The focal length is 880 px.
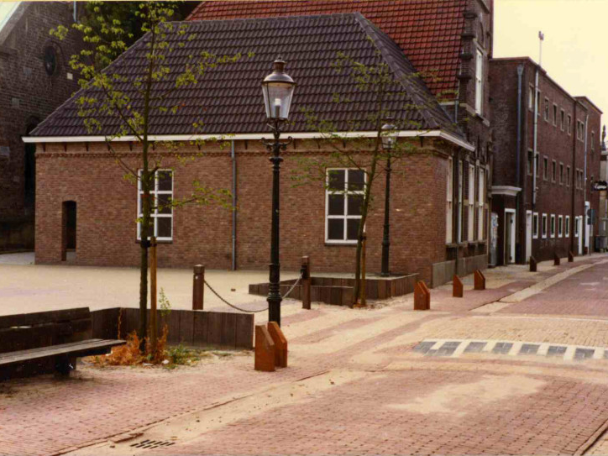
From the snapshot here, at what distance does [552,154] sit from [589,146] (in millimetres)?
13385

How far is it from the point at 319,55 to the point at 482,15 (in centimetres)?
777

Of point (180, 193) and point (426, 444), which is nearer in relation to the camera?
point (426, 444)

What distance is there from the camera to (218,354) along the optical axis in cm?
1269

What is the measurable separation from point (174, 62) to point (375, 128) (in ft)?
29.0

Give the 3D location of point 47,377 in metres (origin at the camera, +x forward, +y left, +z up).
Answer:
(10.54, 3.08, -1.79)

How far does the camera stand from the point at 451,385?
1029cm

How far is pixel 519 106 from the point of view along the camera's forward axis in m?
41.7

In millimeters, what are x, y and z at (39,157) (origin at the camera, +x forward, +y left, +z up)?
(31016, 9323, 2490)

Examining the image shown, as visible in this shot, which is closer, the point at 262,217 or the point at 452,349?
the point at 452,349

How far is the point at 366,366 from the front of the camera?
39.4 ft

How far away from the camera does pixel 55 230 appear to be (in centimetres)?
3082

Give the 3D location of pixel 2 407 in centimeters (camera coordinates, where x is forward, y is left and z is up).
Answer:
(883, 302, -181)

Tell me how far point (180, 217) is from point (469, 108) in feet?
36.3

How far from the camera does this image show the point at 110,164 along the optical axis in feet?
99.4

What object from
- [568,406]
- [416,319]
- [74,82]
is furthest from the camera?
[74,82]

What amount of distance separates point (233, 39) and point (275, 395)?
2378 centimetres

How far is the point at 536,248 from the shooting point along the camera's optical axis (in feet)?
149

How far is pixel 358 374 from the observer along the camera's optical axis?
37.3ft

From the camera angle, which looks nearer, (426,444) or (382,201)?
(426,444)

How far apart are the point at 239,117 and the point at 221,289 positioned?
9071 mm

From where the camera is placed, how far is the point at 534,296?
23.3 metres

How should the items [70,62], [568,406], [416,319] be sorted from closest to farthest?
1. [568,406]
2. [70,62]
3. [416,319]
